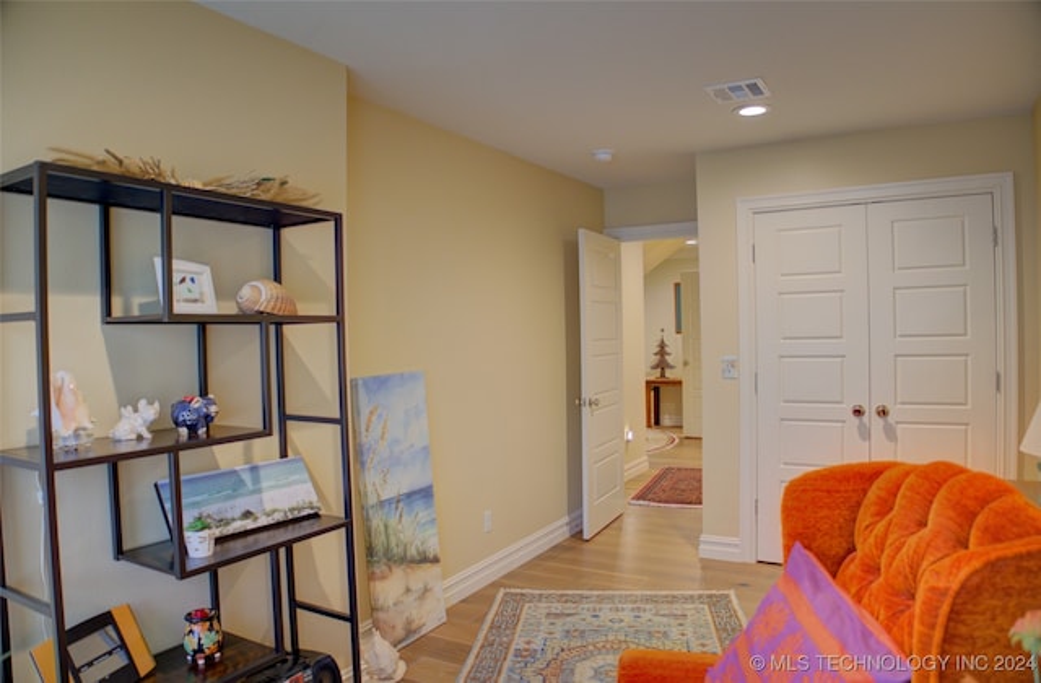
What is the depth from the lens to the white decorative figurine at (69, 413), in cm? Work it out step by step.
Opposite edges: (63, 370), (75, 446)
Physical size across the view ≈ 18.7 cm
Size in the image = √((75 − 63)² + (446 − 370)²) = 77 px
Focal length ≈ 700 px
Distance from the camera = focal length × physical size / size in the image = 700 × 18.7 / 77 = 170.0 cm
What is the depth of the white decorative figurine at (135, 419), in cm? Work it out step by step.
Opposite edges: (110, 436), (158, 401)
Physical size across the view ≈ 15.8 cm
Size in the image = √((158 − 110)² + (436 − 401)²) = 59 px
Distance from the camera = focal length × physical size / size in the image = 700 × 15.8 / 59 = 187.5 cm
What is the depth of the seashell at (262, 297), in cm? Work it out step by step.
Opposite edges: (235, 299), (296, 302)
Physical size across the view ≈ 17.7 cm
Size in the image = √((296 − 235)² + (302 − 299)²) = 61 px
Distance from the camera = focal length × physical size / size in the image = 700 × 17.7 / 61 = 203.1 cm
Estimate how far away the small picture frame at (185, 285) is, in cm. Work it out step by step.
Opposite edges: (157, 285), (214, 285)
Physical size across the view ≈ 15.8 cm
Size in the image = 214 − 157 = 57 px
Distance from the camera = focal length × physical size / size in the image = 700 × 15.8 / 57 = 194.0 cm
